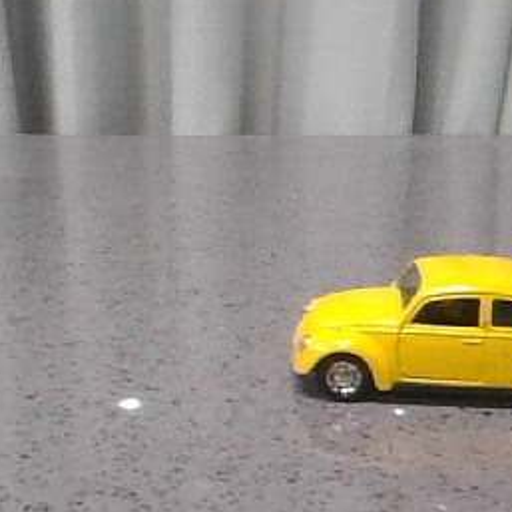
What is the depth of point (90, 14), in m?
0.741
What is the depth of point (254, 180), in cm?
84.7
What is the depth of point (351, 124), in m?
0.750
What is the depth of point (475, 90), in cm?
73.9
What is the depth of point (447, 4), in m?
0.751
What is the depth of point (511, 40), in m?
0.732
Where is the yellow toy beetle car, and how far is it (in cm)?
(505, 323), 30.4 cm
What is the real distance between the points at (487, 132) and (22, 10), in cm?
39.6
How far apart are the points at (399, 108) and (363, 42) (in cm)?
5.5
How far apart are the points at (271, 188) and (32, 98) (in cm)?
22.0
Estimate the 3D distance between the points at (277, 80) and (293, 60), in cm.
3.3
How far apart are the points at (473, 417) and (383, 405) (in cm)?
2.8
